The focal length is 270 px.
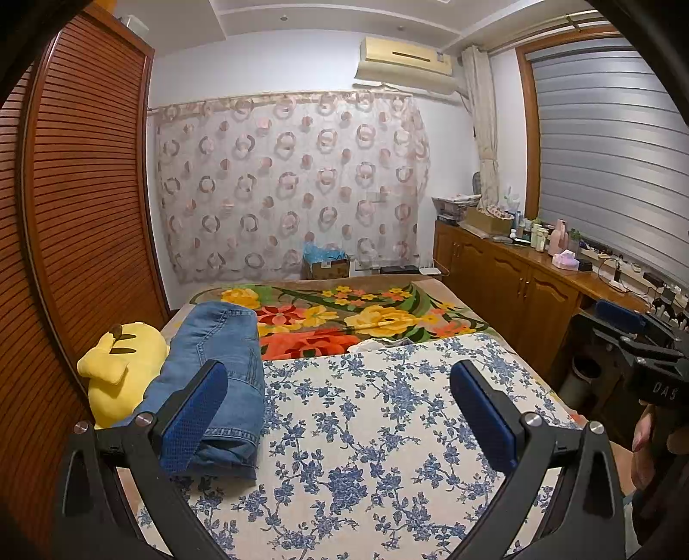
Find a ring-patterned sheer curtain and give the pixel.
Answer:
(289, 181)

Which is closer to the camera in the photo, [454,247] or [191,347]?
[191,347]

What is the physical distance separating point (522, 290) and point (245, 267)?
1995 mm

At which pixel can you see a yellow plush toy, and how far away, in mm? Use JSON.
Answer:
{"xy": [121, 371], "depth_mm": 446}

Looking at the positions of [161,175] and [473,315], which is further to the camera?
[161,175]

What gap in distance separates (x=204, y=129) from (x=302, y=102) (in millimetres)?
784

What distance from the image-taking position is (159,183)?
165.1 centimetres

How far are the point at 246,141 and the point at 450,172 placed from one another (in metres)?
1.72

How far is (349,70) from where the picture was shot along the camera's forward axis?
1580 mm

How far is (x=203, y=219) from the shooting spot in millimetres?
1845

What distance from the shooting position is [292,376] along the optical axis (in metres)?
0.45

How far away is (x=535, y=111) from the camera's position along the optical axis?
3.948ft

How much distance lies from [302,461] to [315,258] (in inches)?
70.55

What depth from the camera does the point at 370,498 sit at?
243 millimetres

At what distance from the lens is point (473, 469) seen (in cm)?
26.3

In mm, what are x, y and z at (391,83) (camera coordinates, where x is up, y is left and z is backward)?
(1671, -420, -1650)

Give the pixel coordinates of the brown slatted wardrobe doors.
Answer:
[82, 224]

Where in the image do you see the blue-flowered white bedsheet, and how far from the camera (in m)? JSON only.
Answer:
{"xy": [370, 435], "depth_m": 0.335}

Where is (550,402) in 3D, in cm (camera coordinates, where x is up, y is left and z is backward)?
(-19.6, -37.4, -33.3)

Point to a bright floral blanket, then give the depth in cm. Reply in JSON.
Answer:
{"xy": [345, 319], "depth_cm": 115.1}

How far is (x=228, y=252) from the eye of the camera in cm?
198.4

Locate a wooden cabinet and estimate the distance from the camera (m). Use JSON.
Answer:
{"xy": [508, 280], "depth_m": 1.444}
